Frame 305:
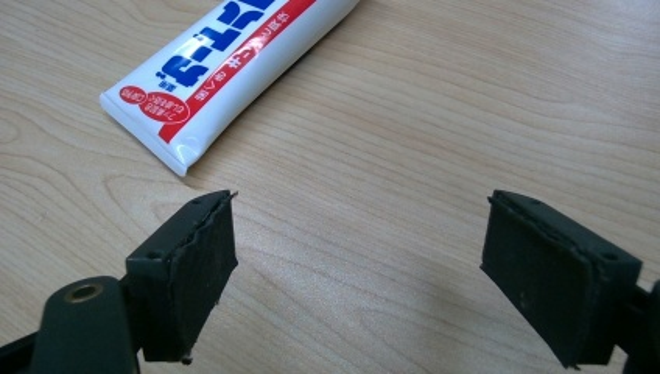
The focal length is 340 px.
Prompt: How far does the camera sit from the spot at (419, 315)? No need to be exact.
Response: Approx. 11 cm

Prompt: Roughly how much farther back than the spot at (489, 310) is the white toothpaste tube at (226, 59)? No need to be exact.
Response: Approx. 3 cm

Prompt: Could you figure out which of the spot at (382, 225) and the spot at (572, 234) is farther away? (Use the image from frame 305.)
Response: The spot at (382, 225)

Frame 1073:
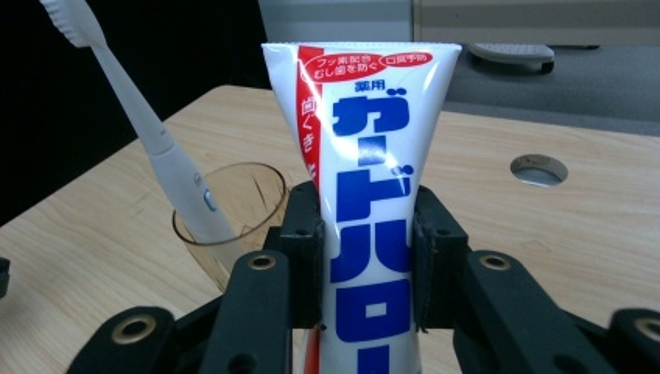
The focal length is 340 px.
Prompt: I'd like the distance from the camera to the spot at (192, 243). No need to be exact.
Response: Approx. 20 cm

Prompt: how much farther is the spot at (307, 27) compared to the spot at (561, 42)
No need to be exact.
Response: Approx. 39 cm

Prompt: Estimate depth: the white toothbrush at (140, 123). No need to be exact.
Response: Approx. 17 cm

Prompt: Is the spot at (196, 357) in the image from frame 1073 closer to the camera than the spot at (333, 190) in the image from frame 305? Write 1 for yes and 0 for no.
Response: 1

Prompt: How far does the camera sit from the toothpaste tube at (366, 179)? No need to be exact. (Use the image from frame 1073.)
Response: Approx. 8 cm

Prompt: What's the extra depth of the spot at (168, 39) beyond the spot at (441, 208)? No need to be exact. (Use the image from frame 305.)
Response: Approx. 5 cm

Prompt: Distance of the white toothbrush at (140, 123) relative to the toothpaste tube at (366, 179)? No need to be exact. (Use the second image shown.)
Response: Approx. 14 cm

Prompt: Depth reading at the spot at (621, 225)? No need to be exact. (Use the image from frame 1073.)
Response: Approx. 27 cm

